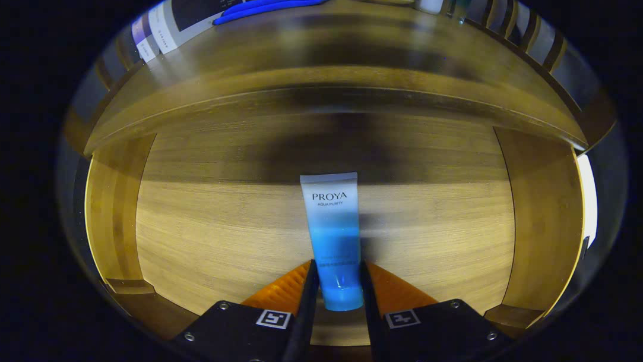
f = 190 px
Is the blue-and-white plastic squeeze tube at (333, 234)'s width under 1.9 centimeters? Yes or no? -> no
